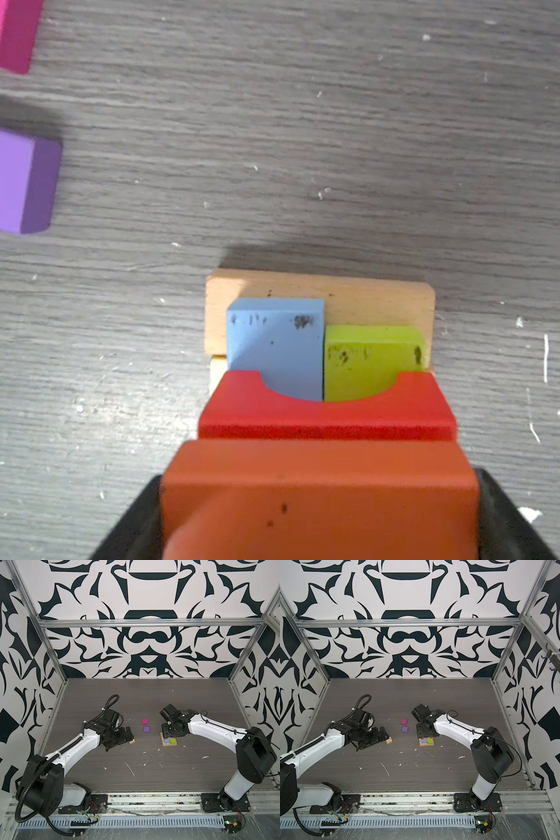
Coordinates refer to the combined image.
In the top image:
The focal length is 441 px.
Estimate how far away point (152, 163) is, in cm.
15.3
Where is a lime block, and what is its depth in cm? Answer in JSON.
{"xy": [369, 358], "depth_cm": 12.9}
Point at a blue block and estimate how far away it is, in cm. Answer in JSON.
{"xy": [274, 343], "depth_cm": 12.9}
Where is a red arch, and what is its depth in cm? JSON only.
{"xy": [326, 412], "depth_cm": 10.5}
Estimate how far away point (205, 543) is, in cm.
7.8
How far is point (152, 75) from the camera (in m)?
0.15
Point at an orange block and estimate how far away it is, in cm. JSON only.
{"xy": [317, 530], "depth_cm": 7.8}
